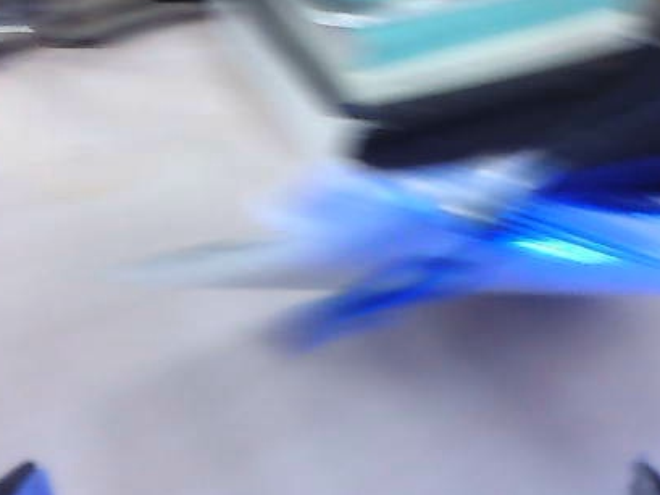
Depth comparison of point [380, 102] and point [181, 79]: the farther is point [181, 79].
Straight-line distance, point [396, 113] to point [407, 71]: 3 cm.
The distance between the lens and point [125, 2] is 60 cm.
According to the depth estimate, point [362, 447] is 36 cm from the camera.
